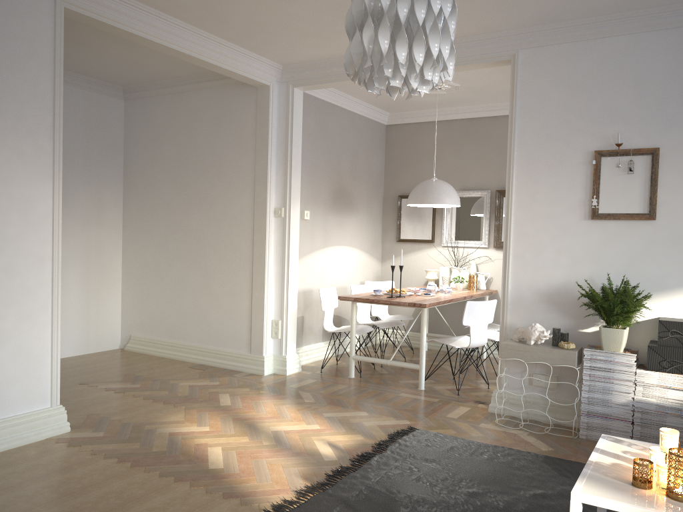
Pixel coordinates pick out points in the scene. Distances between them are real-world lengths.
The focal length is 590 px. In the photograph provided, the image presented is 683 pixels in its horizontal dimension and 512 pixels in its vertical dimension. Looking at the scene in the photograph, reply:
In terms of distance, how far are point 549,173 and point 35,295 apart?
3.46m

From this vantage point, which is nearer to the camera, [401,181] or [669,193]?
[669,193]

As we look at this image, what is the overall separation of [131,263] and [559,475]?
187 inches

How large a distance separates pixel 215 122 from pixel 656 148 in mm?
3769

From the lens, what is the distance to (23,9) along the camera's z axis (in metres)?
3.37

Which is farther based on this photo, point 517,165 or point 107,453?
point 517,165

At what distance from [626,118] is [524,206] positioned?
868 millimetres

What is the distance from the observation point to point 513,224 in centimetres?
433

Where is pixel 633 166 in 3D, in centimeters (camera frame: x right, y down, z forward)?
(193, -65, 390)

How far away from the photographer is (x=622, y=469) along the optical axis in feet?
6.62

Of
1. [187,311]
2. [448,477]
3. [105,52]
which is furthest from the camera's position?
[187,311]

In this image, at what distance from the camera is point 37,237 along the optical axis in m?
3.51

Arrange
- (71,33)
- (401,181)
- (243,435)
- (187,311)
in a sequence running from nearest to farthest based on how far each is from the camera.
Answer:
(243,435) < (71,33) < (187,311) < (401,181)

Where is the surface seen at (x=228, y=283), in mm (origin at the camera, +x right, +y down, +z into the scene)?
(-1073, 168, 5611)

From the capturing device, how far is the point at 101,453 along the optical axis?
3.35m

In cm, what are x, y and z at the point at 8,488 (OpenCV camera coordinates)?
(-162, 108, 287)

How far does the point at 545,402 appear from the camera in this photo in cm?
422

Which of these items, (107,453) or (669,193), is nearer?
(107,453)

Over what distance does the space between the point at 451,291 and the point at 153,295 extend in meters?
3.06

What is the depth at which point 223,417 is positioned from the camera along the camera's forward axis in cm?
409

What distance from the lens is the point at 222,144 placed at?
5613mm

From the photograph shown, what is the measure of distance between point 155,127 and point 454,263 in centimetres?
358

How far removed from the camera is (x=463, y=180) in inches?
265
